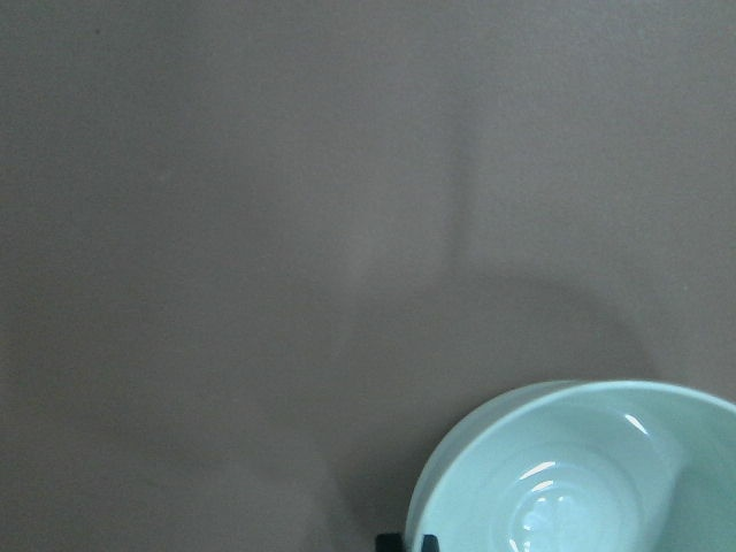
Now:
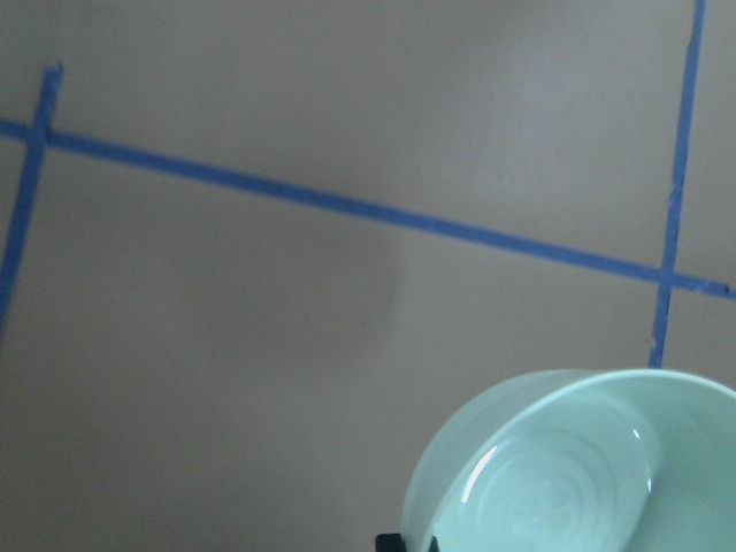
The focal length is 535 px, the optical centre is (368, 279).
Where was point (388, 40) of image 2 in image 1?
out of view
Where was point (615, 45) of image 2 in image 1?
out of view
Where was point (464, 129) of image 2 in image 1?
out of view
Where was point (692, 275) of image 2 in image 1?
out of view
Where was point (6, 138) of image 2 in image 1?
out of view
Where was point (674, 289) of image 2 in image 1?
out of view
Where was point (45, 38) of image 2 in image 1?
out of view
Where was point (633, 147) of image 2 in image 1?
out of view
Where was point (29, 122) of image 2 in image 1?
out of view
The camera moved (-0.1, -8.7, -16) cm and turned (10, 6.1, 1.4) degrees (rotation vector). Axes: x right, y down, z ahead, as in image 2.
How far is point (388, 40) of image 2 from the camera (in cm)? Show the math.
In image 1: out of view, so can't triangulate
Depth by eye ≈ 34.0 cm
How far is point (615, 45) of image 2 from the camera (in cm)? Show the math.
In image 1: out of view, so can't triangulate
Depth by eye ≈ 36.7 cm
